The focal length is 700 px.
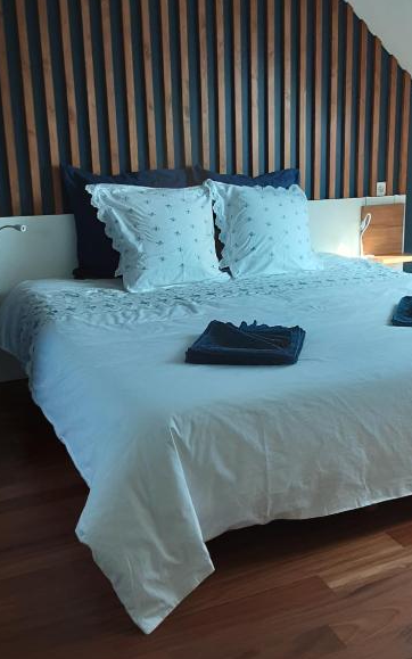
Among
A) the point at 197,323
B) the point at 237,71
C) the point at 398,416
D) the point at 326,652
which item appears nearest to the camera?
the point at 326,652

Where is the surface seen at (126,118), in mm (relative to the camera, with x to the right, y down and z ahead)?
(-421, -1121, 3697)

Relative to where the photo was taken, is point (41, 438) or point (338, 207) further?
point (338, 207)

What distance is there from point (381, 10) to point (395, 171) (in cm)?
99

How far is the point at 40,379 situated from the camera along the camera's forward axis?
2601 mm

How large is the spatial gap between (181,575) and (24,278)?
7.12 feet

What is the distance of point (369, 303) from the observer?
9.53ft

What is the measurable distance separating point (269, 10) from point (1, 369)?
8.09ft

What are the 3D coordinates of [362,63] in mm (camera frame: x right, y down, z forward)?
(957, -1629, 4192)

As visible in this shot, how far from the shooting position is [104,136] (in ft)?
12.1

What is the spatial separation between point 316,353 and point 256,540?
0.62 m

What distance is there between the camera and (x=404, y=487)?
216 centimetres

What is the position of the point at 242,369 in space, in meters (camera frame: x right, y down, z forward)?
(0.11, 0.12, 2.15)

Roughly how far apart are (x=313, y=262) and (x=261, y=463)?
1884 mm

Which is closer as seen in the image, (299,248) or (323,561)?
(323,561)

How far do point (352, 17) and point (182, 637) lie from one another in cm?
364

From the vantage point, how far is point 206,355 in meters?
2.19

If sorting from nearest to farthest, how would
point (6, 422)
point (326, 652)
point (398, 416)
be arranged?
point (326, 652)
point (398, 416)
point (6, 422)

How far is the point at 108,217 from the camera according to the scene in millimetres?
3312

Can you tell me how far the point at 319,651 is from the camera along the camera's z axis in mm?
1713

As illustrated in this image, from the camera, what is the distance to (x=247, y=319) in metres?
2.72

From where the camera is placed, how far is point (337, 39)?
4085mm

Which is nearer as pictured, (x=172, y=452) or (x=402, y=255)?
(x=172, y=452)
